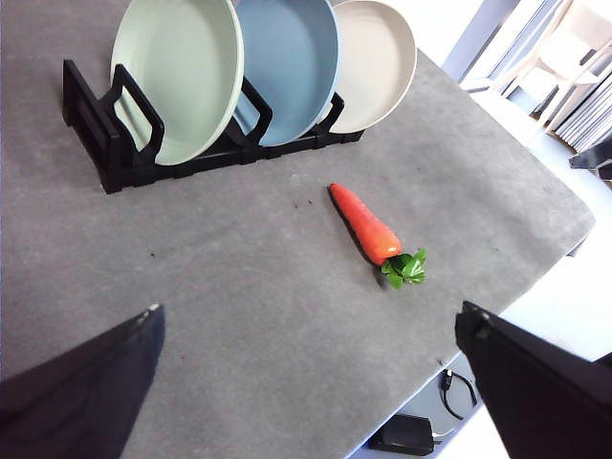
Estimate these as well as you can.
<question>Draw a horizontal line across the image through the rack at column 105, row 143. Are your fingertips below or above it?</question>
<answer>Below.</answer>
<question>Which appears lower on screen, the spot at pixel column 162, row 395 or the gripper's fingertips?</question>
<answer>The spot at pixel column 162, row 395.</answer>
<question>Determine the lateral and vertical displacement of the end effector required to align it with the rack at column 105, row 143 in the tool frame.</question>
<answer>Left 0.200 meters / up 0.002 meters.</answer>
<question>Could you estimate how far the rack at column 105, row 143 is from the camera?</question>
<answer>Approx. 0.422 meters.</answer>
